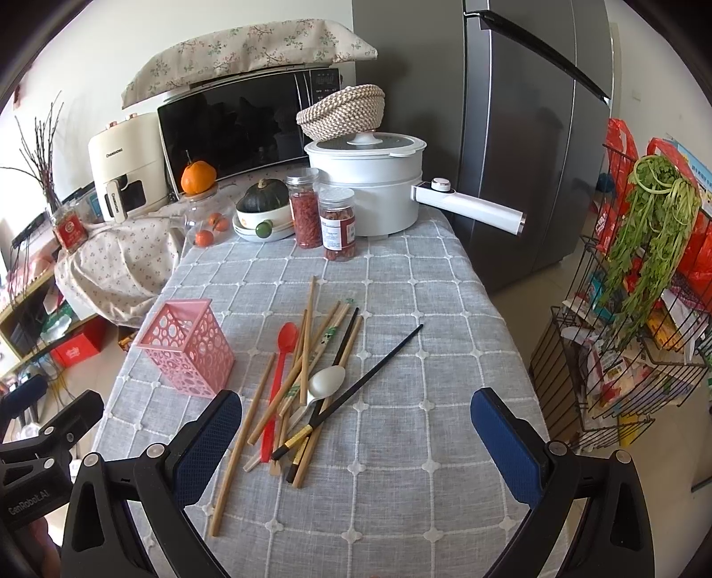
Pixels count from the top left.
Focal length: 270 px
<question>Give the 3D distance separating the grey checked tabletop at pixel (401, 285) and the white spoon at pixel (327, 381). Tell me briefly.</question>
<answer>Around 20.6 cm, point to point.</answer>
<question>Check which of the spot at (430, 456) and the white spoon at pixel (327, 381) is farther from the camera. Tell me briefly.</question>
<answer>The white spoon at pixel (327, 381) is farther.</answer>
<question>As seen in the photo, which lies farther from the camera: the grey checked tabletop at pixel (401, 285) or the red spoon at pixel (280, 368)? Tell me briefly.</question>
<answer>The grey checked tabletop is more distant.</answer>
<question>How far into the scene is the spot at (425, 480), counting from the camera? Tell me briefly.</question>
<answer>It's roughly 22.0 cm from the lens.</answer>
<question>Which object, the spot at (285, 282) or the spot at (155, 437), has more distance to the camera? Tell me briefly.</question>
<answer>The spot at (285, 282) is farther.</answer>
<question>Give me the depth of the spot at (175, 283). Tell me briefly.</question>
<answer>45.8 cm from the camera.</answer>
